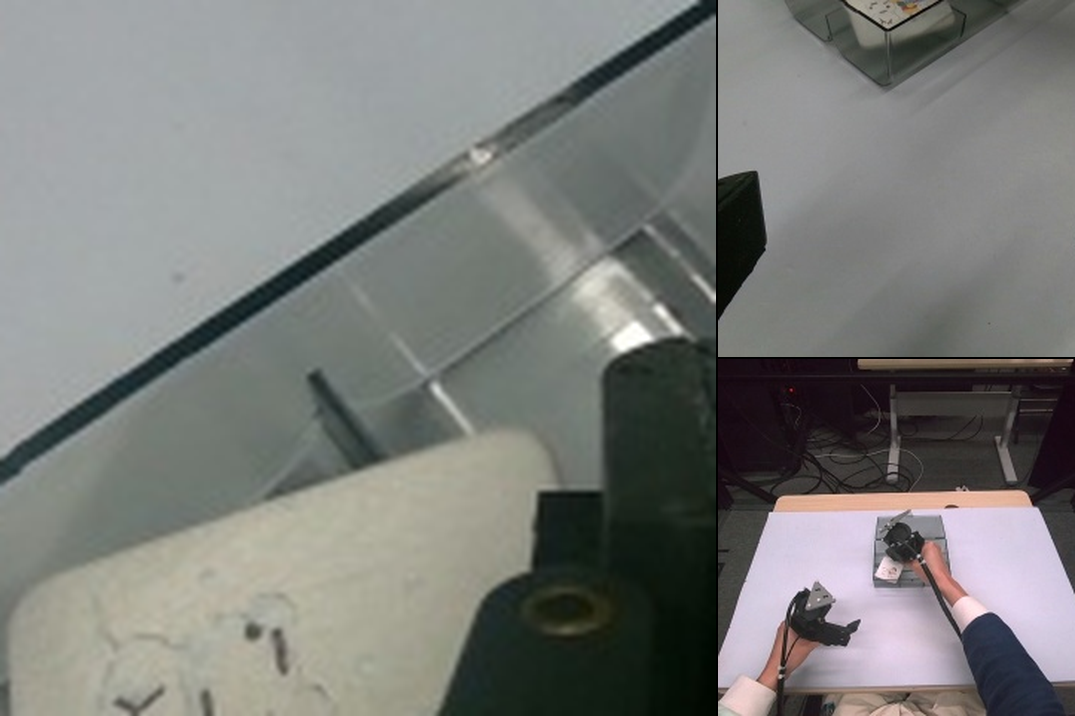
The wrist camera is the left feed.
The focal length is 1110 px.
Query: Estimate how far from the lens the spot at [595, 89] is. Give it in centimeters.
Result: Estimated at 11 cm.
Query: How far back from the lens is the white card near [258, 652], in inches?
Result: I'd say 4 in.
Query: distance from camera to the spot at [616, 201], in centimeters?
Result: 14 cm.
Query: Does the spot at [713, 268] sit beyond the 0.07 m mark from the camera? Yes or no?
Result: yes
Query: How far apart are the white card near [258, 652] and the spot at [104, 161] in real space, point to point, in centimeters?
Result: Around 9 cm.
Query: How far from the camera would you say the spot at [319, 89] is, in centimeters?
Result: I'd say 16 cm.
